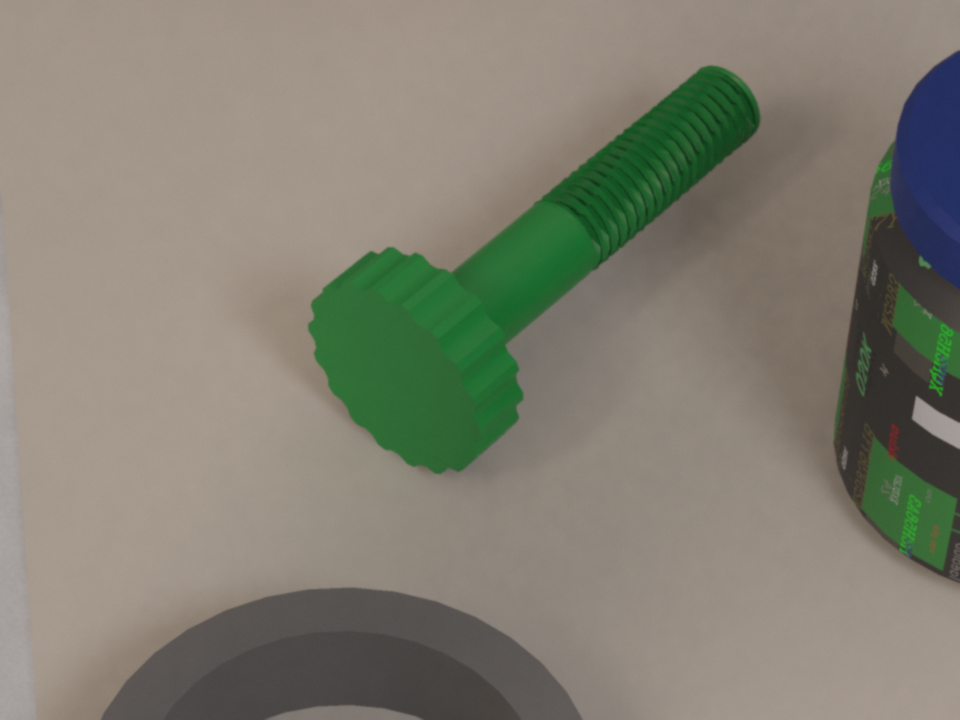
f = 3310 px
1. Which is closer to where the photo was taken from, the surface at 423,27 or the bolt at 456,326?
bolt at 456,326
2. what depth is the surface at 391,608 at
(in cm)
65.0
3. quick check: the surface at 171,718 or the surface at 37,216 closer to cam?
surface at 171,718
